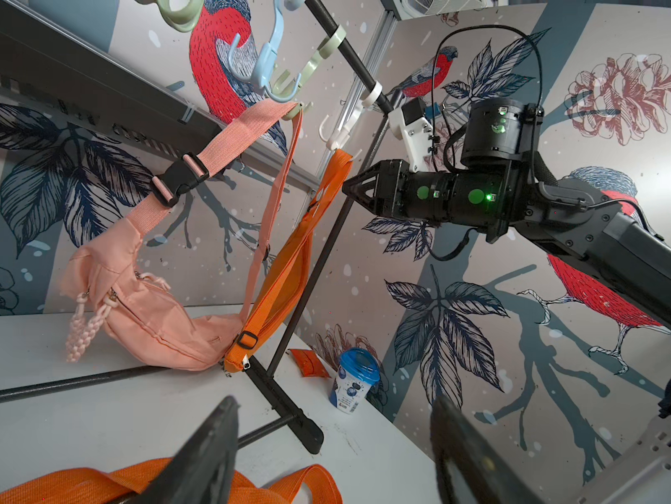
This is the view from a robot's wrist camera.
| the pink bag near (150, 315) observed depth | 399 millimeters |
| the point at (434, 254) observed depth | 694 millimeters |
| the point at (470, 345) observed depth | 642 millimeters |
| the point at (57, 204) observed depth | 484 millimeters |
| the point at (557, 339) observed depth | 563 millimeters |
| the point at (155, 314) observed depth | 404 millimeters |
